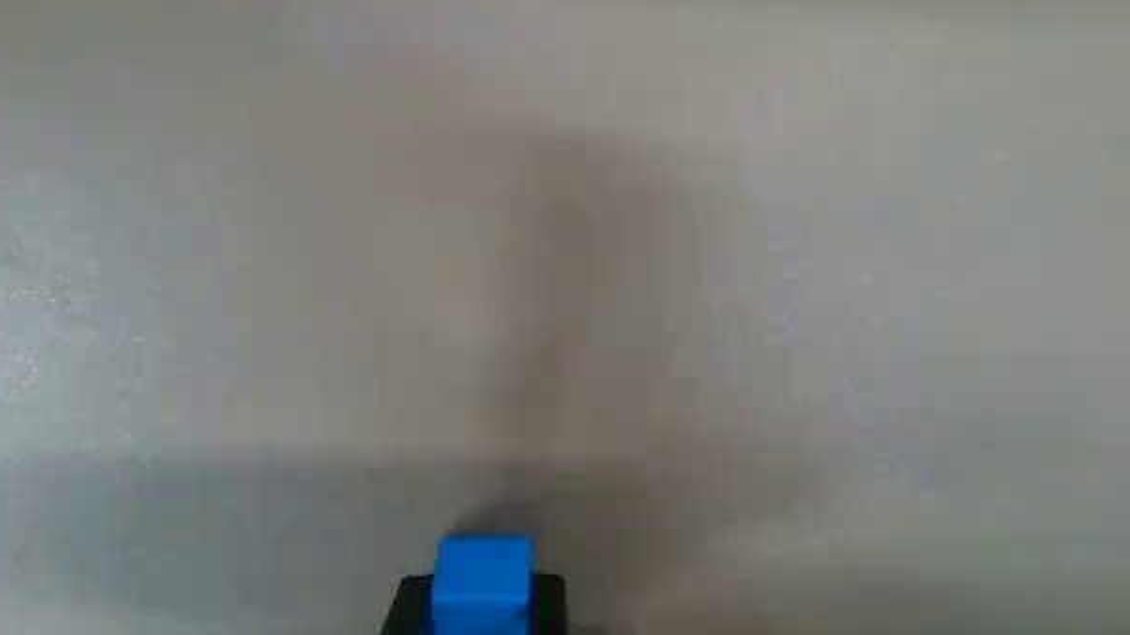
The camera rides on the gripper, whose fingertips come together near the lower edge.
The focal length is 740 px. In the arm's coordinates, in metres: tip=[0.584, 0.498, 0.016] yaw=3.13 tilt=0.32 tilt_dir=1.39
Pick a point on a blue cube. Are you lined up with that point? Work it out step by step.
Blue cube: at (482, 599)
Going straight down, the gripper lands at: (487, 607)
Offset right in the image ≈ 0.002 m
Offset up in the image ≈ 0.015 m
Image right, in the arm's axes = (cos(yaw), sin(yaw)) = (cos(3.13), sin(3.13)) = (-1.000, 0.012)
Image up, in the arm's axes = (-sin(yaw), cos(yaw)) = (-0.012, -1.000)
Move = offset right * image right + offset up * image up = 0.002 * (-1.000, 0.012) + 0.015 * (-0.012, -1.000) = (-0.002, -0.015) m
Goal = tip + move = (0.584, 0.498) + (-0.002, -0.015) = (0.582, 0.483) m
Distance to move = sqrt((-0.002)^2 + (-0.015)^2) = 0.015 m
Lined up (within 0.02 m)? 0.015 < 0.02, so yes
